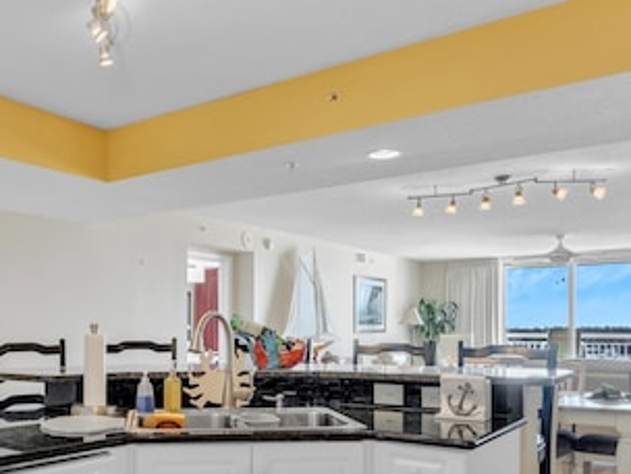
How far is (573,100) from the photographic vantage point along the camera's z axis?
2535 mm

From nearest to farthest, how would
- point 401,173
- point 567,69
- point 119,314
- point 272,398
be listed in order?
1. point 567,69
2. point 272,398
3. point 401,173
4. point 119,314

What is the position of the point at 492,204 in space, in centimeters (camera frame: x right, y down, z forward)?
(150, -25, 620)

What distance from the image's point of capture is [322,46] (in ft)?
8.61

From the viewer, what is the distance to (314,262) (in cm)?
755

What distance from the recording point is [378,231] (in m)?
7.49

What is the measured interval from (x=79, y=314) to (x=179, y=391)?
2811 millimetres

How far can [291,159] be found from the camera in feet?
10.4

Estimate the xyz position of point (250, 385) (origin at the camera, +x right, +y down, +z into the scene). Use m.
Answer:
(-0.26, 0.58, 2.59)

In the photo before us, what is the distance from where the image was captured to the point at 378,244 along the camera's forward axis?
851cm

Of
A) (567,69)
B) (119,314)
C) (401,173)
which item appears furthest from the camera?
(119,314)

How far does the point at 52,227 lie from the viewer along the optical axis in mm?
4780

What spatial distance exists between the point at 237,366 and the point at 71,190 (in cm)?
165

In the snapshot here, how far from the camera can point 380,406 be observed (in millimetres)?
2814

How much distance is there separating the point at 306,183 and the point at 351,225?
3.22 m

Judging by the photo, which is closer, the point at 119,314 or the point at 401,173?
the point at 401,173

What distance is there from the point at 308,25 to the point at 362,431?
139 cm

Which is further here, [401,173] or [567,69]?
[401,173]

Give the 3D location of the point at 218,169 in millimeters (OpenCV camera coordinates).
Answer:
(-479, -323, 3295)

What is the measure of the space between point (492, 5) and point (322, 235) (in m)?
5.25

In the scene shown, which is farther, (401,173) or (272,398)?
(401,173)

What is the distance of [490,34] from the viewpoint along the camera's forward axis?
2.51 m

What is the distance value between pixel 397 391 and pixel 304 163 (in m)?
1.16
